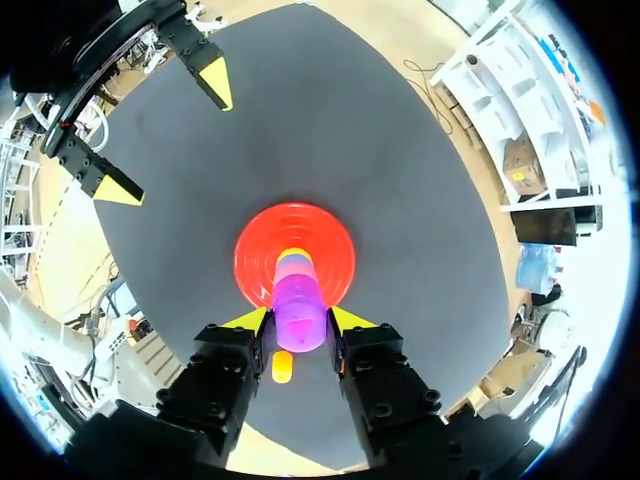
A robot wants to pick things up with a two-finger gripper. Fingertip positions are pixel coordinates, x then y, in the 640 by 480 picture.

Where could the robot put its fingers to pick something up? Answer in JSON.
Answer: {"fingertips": [[266, 363], [298, 365]]}

